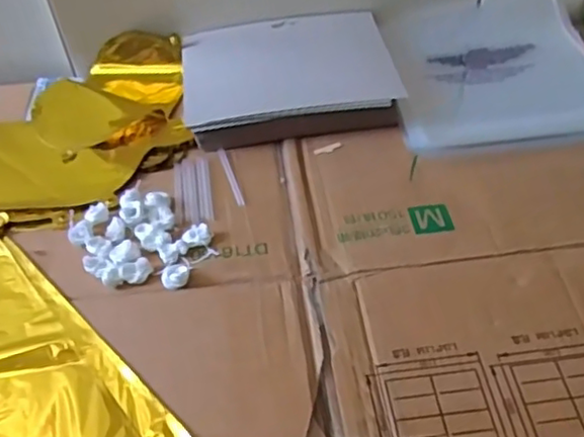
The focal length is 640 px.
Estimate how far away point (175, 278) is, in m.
0.498
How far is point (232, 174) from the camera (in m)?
0.580
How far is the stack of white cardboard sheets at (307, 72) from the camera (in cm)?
63.9
